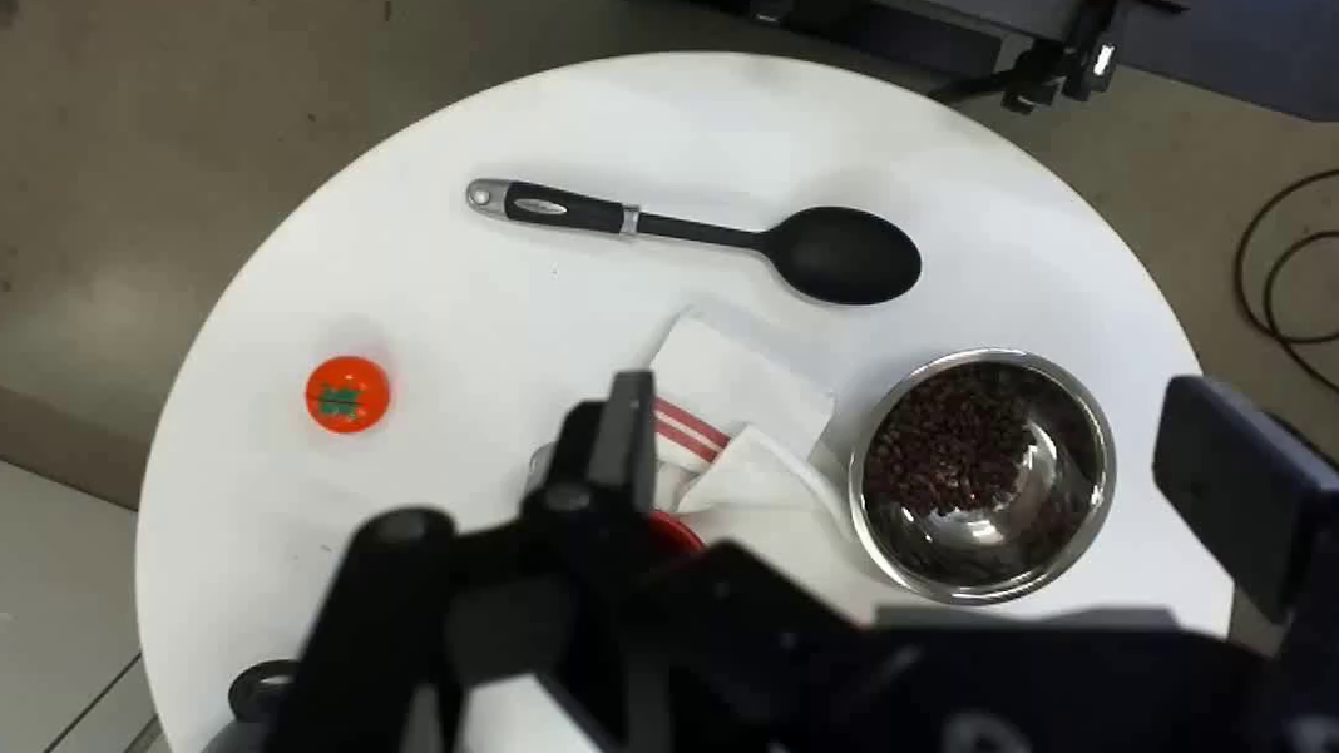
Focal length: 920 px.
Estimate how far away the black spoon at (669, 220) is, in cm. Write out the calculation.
True span: about 34.4 cm
Edges: (471, 181), (919, 271)
Apparent span = sqrt((919 - 471)^2 + (271 - 181)^2) = 457 px
Distance = focal length * true span / apparent span = 920 * 34.4 / 457 = 69.3 cm
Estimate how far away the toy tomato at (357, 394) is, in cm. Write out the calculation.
True span: about 6.1 cm
Edges: (305, 394), (389, 394)
Apparent span = 389 - 305 = 84 px
Distance = focal length * true span / apparent span = 920 * 6.1 / 84 = 66.8 cm
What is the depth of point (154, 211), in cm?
145.5
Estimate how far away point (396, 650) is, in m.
0.089
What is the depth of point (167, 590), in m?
0.743
